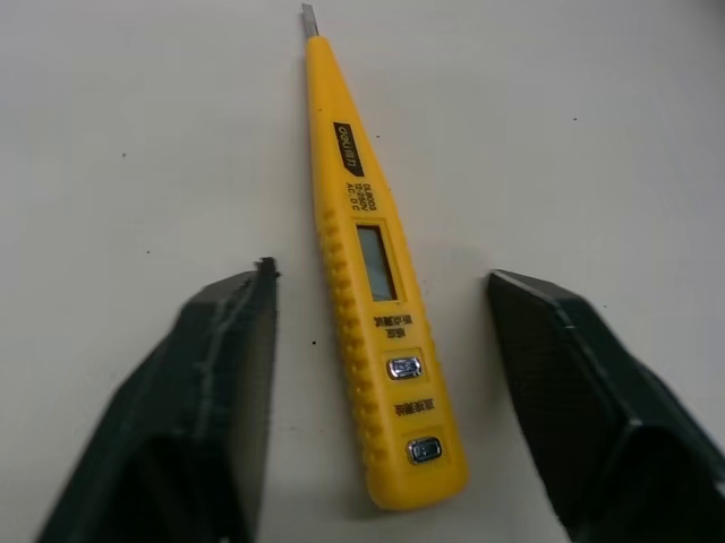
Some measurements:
Input: From the viewpoint of this shot, is the point at (281,74) under 2 in away?
1. Yes 2. No
Output: 2. No
Input: Distance of the point at (144,380) relative to the point at (309,471)?
1. 1.5 in 2. 0.7 in 3. 1.0 in
Output: 1. 1.5 in
Input: Depth order question: does the point at (242,173) come after the point at (367,338) going away from the camera?
1. Yes 2. No
Output: 1. Yes
Input: The point at (309,471) vs the point at (144,380): is the first one nearer the camera?
1. No 2. Yes
Output: 1. No
Input: Taking 2.7 in as the threshold, is the point at (292,437) beyond it from the camera?
1. No 2. Yes
Output: 2. Yes
Input: What depth would a depth sensor at the camera report for the point at (434,321)?
1. 5.6 in 2. 3.9 in
Output: 2. 3.9 in
